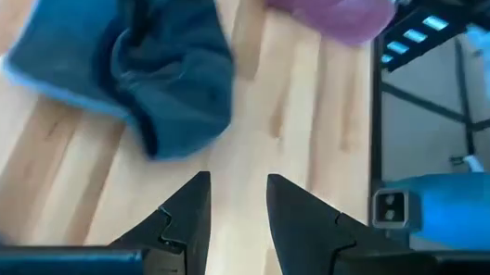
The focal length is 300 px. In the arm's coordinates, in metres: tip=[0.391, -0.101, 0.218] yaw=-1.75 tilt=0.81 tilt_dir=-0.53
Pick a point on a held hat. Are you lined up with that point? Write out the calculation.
Held hat: at (170, 78)
Going straight down, the gripper lands at: (157, 235)
Gap right in the image ≈ -0.006 m, ignoring height (the point only appears right of the landing spot because of the viewpoint)
Gap up in the image ≈ 0.148 m
Image right, in the arm's axes = (cos(yaw), sin(yaw)) = (cos(-1.75), sin(-1.75)) = (-0.178, -0.984)
Image up, in the arm's axes = (-sin(yaw), cos(yaw)) = (0.984, -0.178)
Move = gap right × image right + gap up × image up = -0.006 × (-0.178, -0.984) + 0.148 × (0.984, -0.178) = (0.147, -0.020) m
New position = tip + move = (0.391, -0.101) + (0.147, -0.020) = (0.538, -0.121) m
Distance to move = √(0.147² + (-0.020)²) = 0.148 m
Lined up (within 0.02 m)? 0.148 ≥ 0.02, so no
